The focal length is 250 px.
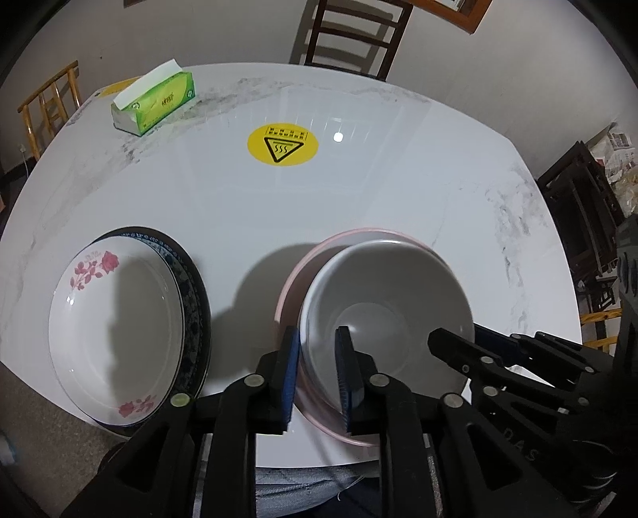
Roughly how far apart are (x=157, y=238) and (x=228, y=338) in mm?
117

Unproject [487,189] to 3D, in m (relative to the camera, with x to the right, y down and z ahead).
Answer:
(0.322, -0.154, 0.367)

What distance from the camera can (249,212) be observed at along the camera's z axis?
0.25m

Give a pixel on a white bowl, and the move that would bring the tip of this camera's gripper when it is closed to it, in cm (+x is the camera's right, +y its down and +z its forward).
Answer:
[382, 314], offset (4.7, -0.3, 4.1)

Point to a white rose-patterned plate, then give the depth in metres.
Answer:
[115,322], 0.174 metres

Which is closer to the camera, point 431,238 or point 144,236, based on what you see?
point 144,236

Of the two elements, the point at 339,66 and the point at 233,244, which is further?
the point at 339,66

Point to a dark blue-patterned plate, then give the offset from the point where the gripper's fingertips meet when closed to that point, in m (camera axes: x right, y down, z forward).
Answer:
(195, 287), offset (-0.103, -0.021, 0.059)

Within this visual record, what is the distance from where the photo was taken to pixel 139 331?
0.18m

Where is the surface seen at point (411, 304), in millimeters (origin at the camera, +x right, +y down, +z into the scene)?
(67, 24, 165)

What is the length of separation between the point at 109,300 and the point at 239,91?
402 millimetres

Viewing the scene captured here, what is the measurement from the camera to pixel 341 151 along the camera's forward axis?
317 millimetres

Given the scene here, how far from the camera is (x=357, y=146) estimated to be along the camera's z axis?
327 millimetres

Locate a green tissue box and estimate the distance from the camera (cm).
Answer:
[155, 101], 25.0 cm

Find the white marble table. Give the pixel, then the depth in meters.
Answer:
(359,199), 0.287 meters

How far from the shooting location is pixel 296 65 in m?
0.42

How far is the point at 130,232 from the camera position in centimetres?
18.9

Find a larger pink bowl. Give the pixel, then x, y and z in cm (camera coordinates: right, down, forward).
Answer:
(319,255), at (0.1, -1.0, 15.5)

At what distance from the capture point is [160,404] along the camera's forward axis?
0.14 m

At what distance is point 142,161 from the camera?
25.6cm

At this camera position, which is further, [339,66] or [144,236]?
[339,66]

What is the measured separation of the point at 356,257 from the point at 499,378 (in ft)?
0.34

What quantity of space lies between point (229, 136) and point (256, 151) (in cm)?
5.5
